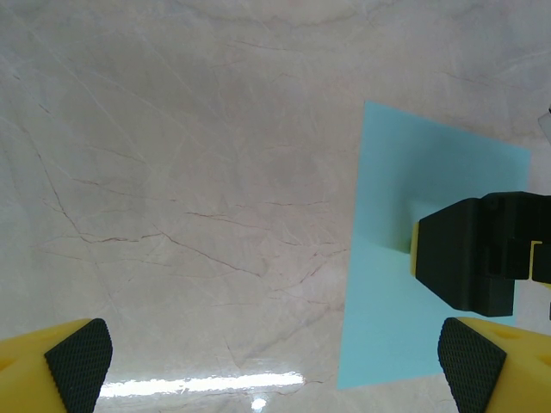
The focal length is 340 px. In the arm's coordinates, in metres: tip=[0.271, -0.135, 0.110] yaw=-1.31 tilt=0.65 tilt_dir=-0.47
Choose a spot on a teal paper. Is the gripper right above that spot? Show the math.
Teal paper: at (422, 165)
Spot straight below the gripper: (190, 277)
Error right in the picture ≈ 0.167 m
Error up in the picture ≈ 0.067 m
Picture right, in the arm's axes = (cos(yaw), sin(yaw)) = (cos(-1.31), sin(-1.31)) = (0.258, -0.966)
Picture up, in the arm's axes = (-sin(yaw), cos(yaw)) = (0.966, 0.258)
Move = error right · picture right + error up · picture up = 0.167 · (0.258, -0.966) + 0.067 · (0.966, 0.258) = (0.108, -0.144) m
Goal = tip + move = (0.271, -0.135) + (0.108, -0.144) = (0.379, -0.279) m
Length of the move = √(0.108² + (-0.144)²) = 0.180 m
Lined up (within 0.02 m)? 0.180 ≥ 0.02, so no
